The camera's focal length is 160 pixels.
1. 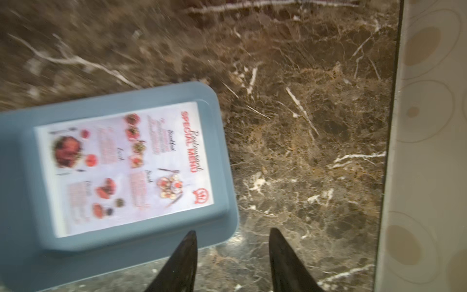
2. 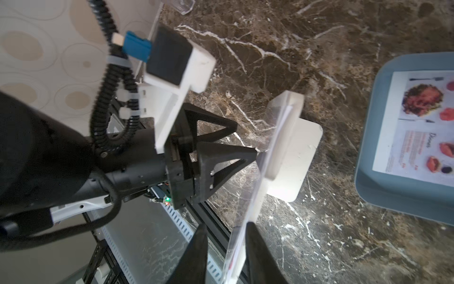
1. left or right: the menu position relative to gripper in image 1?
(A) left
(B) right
(A)
